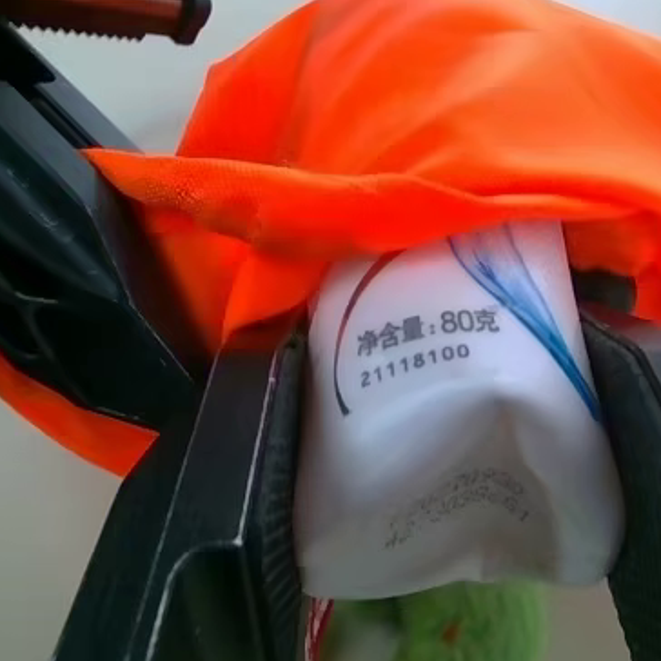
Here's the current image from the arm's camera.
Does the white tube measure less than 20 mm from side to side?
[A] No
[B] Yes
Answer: [A]
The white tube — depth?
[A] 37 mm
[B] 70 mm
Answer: [B]
